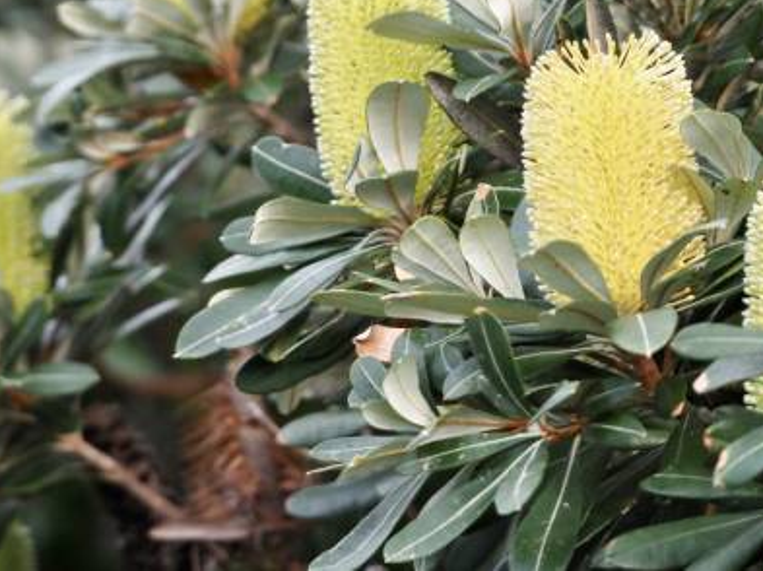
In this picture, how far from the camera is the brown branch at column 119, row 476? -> 153.9 centimetres
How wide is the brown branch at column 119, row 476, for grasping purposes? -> 1.2 centimetres
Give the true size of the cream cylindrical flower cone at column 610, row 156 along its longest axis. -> 11.0 centimetres
